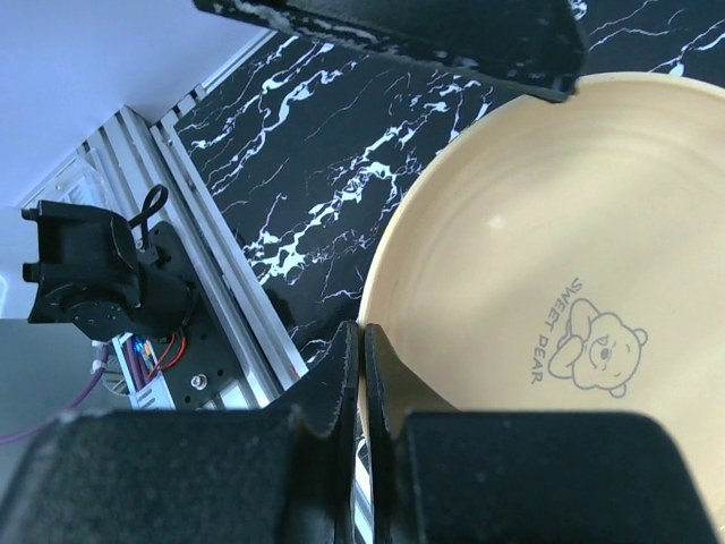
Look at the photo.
| shallower of the cream-yellow plate at (544, 261) and the spot at pixel (343, 184) | The cream-yellow plate at (544, 261). |
| viewer distance to the spot at pixel (522, 273) | 172 millimetres. |
| range to the spot at pixel (145, 398) | 416 millimetres. |
